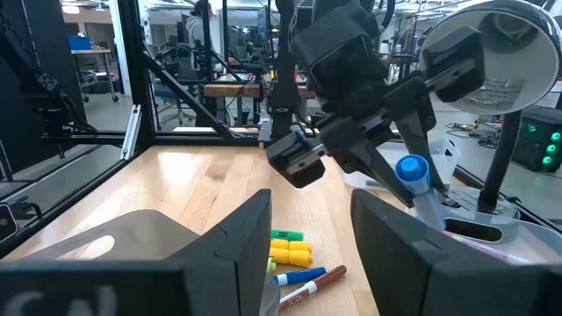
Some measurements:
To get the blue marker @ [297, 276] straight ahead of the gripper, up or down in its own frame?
Down.

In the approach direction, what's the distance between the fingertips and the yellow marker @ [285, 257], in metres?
0.190 m.

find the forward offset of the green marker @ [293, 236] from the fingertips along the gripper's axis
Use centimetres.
22.6 cm.

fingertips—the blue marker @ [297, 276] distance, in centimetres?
24.4 cm.

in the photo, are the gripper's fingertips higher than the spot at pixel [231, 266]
Yes.

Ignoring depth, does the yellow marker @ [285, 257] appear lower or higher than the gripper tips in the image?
Lower.

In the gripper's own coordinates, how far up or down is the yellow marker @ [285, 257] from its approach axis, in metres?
Down: 0.181 m.

